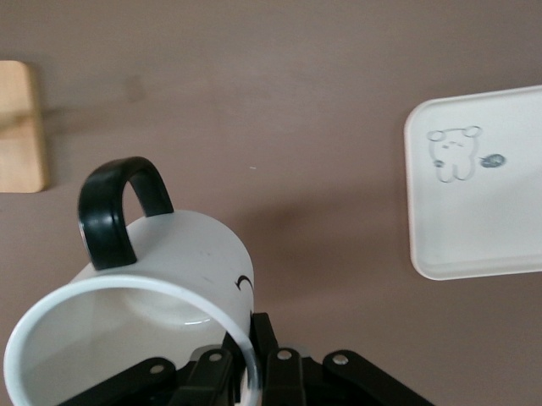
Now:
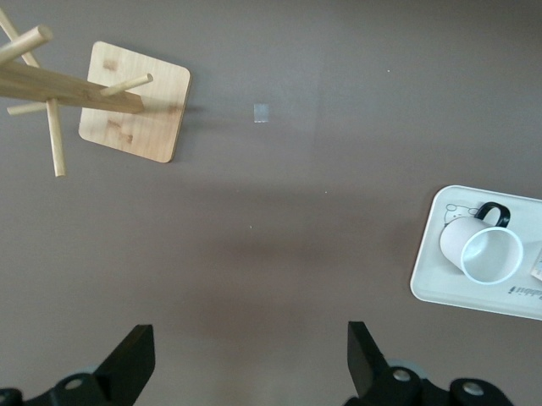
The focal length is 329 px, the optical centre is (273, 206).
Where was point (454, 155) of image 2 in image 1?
[415, 60]
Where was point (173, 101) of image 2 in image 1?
[16, 108]
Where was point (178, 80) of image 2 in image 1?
[13, 80]
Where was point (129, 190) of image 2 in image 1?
[12, 239]
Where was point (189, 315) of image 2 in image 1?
hidden
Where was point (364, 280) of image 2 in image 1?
[347, 273]
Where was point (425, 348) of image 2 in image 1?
[466, 345]
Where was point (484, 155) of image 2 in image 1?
[460, 45]
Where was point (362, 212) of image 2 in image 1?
[312, 180]
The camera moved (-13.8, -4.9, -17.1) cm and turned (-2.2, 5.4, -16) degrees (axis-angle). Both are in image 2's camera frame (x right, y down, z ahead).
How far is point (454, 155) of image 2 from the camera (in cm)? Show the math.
In image 1: (415, 60)
Lens distortion: small
Corrected for the turn = (415, 60) rotated by (2.2, -5.4, 16) degrees = (417, 91)
Parallax in y = 91 - 155 = -64 px
Pixels from centre = 91 - 206 = -115 px
Depth = (focal length · move down - pixels from centre · move ahead) / parallax = (329 · (-4.9) - (-115) · (-17.1)) / (-64) = (-1612.1 - 1966.5) / (-64) = -3578.6 / (-64) = 55.9 cm
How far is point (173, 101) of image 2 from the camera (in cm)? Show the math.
In image 1: (16, 108)
Lens distortion: small
Corrected for the turn = (16, 108) rotated by (2.2, -5.4, 16) degrees = (1, 7)
Parallax in x = 1 - 173 = -172 px
Pixels from centre = 1 - 273 = -272 px
Depth = (focal length · move right - pixels from centre · move ahead) / parallax = (329 · (-13.8) - (-272) · (-17.1)) / (-172) = (-4540.2 - 4651.2) / (-172) = -9191.4 / (-172) = 53.4 cm
